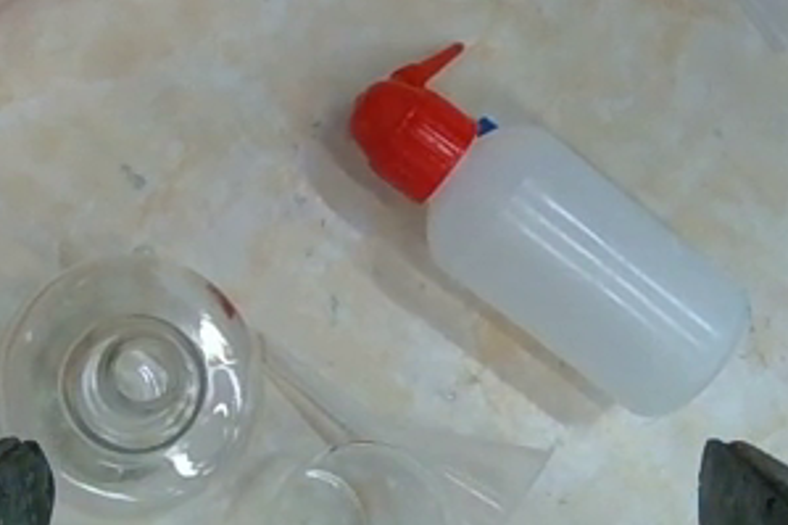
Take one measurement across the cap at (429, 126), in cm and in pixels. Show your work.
Real span ≈ 3.8 cm
Endpoints: (396, 71), (453, 166)
Span in the image = √((453 - 396)² + (166 - 71)²) = 111 px
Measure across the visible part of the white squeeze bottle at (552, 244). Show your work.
Real span ≈ 15.0 cm
Endpoints: (372, 88), (711, 382)
Span in the image = √((711 - 372)² + (382 - 88)²) = 449 px
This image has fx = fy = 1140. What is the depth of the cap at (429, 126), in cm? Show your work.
Depth = focal length × real span / span in the image = 1140 × 3.8 / 111 = 39.0 cm
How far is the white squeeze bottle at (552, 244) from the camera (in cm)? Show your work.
Depth = focal length × real span / span in the image = 1140 × 15.0 / 449 = 38.1 cm
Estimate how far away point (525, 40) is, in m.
0.437
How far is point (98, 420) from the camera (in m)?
0.307
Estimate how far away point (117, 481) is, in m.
0.368
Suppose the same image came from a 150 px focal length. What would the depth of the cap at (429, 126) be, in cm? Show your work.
Depth = focal length × real span / span in the image = 150 × 3.8 / 111 = 5.1 cm
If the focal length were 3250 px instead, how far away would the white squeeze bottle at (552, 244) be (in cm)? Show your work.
Depth = focal length × real span / span in the image = 3250 × 15.0 / 449 = 108.6 cm
